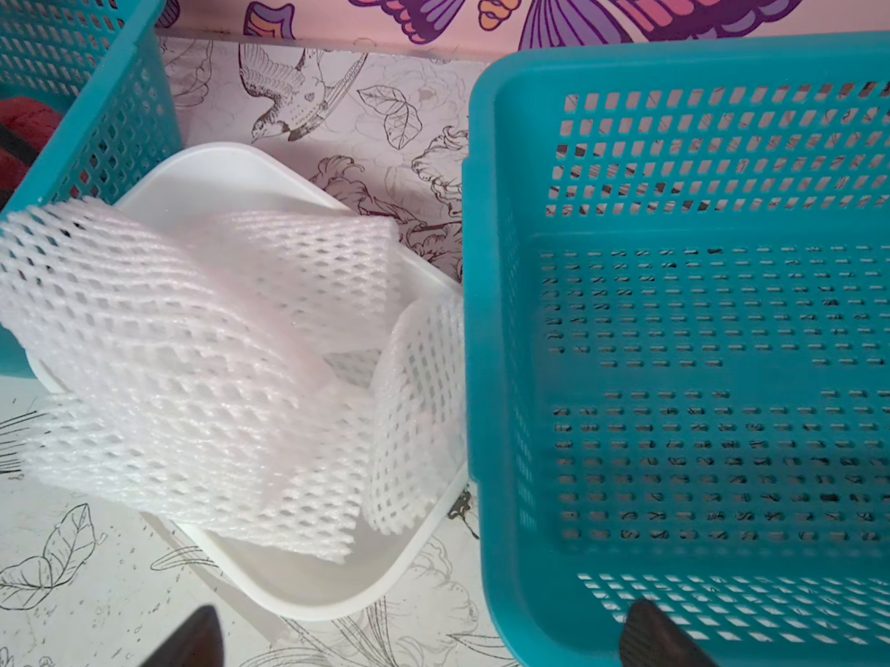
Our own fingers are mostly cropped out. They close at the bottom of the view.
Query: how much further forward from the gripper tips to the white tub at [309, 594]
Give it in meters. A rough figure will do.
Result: 0.08 meters
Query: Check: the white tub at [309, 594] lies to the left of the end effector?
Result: yes
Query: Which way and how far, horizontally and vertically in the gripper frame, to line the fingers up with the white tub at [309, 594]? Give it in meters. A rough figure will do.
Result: left by 0.05 meters, then down by 0.09 meters
